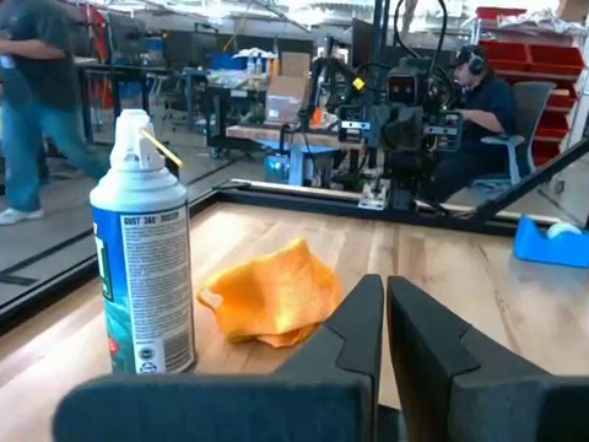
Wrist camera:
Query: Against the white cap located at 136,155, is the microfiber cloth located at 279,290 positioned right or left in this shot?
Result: right
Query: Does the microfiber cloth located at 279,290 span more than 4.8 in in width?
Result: no
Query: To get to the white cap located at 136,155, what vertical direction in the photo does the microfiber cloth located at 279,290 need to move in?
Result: up
